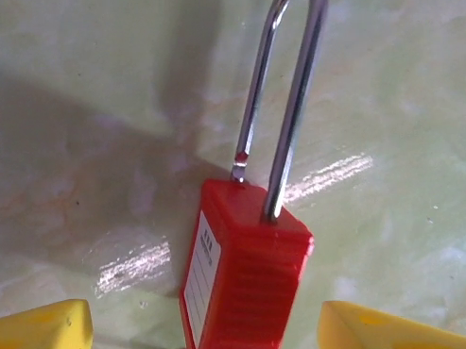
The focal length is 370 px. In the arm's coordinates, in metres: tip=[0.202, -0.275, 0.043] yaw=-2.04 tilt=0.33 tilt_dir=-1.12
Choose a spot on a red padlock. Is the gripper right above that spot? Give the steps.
Red padlock: pixel (243, 284)
Where the gripper would land: (204, 295)
Error right in the picture ≈ 0.007 m
Error up in the picture ≈ 0.009 m
Picture right, in the arm's axes = (cos(yaw), sin(yaw)) = (cos(-2.04), sin(-2.04)) = (-0.452, -0.892)
Picture up, in the arm's axes = (-sin(yaw), cos(yaw)) = (0.892, -0.452)
Move = error right · picture right + error up · picture up = 0.007 · (-0.452, -0.892) + 0.009 · (0.892, -0.452) = (0.005, -0.010) m
Target = tip + move = (0.202, -0.275) + (0.005, -0.010) = (0.207, -0.285) m
Length of the move = √(0.005² + (-0.010)²) = 0.011 m
Lined up (within 0.02 m)? 0.011 < 0.02, so yes
